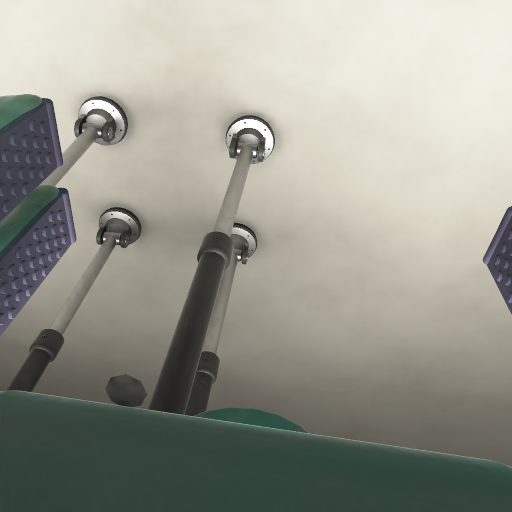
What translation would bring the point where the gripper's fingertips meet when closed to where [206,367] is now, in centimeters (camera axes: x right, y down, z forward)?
(-8.6, 19.6, 63.1)

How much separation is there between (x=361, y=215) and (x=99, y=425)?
102.8cm

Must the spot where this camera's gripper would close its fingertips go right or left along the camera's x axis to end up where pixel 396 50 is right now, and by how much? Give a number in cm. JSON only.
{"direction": "right", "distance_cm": 23.8}

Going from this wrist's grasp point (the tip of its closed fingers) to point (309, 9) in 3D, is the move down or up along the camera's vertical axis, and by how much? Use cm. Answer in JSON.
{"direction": "up", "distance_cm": 40.0}

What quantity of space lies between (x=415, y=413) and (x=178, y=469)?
153.7cm

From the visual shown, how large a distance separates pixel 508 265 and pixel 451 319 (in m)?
1.141

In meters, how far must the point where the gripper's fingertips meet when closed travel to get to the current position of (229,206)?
0.581

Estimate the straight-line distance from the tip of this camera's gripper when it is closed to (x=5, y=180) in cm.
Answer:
6.8

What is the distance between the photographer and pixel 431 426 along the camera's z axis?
1.436 meters

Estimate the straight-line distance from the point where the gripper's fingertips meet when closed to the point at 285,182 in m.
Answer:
0.872

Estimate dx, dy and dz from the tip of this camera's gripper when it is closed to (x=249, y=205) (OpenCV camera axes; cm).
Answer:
(-2.0, -9.6, 90.2)

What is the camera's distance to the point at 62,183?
1.051 m

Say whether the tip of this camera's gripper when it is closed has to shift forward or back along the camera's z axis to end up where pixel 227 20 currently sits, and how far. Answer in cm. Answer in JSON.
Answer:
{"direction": "forward", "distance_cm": 68.3}

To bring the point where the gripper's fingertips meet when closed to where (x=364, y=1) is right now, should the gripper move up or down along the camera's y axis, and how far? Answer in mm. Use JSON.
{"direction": "up", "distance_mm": 405}

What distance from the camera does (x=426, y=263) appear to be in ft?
3.531

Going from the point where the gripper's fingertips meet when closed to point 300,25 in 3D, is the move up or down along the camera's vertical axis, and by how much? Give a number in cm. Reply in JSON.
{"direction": "up", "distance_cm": 38.1}

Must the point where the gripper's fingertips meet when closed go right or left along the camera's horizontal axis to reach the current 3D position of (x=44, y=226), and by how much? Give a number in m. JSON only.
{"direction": "left", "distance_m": 0.063}

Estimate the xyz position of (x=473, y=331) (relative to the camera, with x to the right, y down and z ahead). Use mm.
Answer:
(549, 190, 1186)

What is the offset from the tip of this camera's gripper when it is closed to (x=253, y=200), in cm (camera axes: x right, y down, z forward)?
(-1.2, -10.6, 89.3)

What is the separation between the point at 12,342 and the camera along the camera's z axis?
4.616 feet
